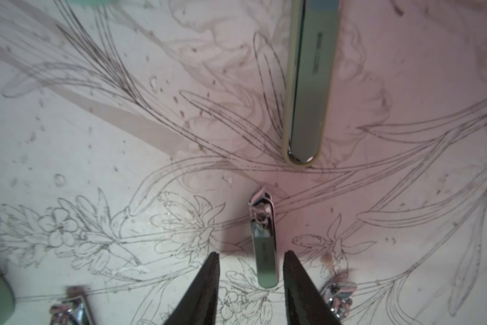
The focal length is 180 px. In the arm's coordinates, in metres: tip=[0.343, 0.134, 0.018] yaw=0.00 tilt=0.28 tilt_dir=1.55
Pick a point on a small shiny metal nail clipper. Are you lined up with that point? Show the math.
Small shiny metal nail clipper: pixel (264, 244)
Spot straight below the gripper: (252, 263)
Offset right in the image ≈ 0.006 m
Offset up in the image ≈ 0.011 m
Image right, in the arm's axes = (cos(yaw), sin(yaw)) = (cos(0.00), sin(0.00)) = (1.000, 0.000)
Image up, in the arm's axes = (-sin(yaw), cos(yaw)) = (0.000, 1.000)
Move = offset right × image right + offset up × image up = 0.006 × (1.000, 0.000) + 0.011 × (0.000, 1.000) = (0.006, 0.011) m
New position = tip + move = (0.343, 0.134) + (0.006, 0.011) = (0.349, 0.145) m
Distance to move = √(0.006² + 0.011²) = 0.013 m
Lined up (within 0.02 m)? 0.013 < 0.02, so yes
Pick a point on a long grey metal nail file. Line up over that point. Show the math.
Long grey metal nail file: pixel (307, 84)
Spot straight below the gripper: (252, 263)
Offset right in the image ≈ 0.022 m
Offset up in the image ≈ 0.082 m
Image right, in the arm's axes = (cos(yaw), sin(yaw)) = (cos(0.00), sin(0.00)) = (1.000, 0.000)
Image up, in the arm's axes = (-sin(yaw), cos(yaw)) = (0.000, 1.000)
Move = offset right × image right + offset up × image up = 0.022 × (1.000, 0.000) + 0.082 × (0.000, 1.000) = (0.022, 0.082) m
New position = tip + move = (0.343, 0.134) + (0.022, 0.082) = (0.365, 0.216) m
Distance to move = √(0.022² + 0.082²) = 0.085 m
Lined up to begin with (within 0.02 m)? 0.085 ≥ 0.02, so no
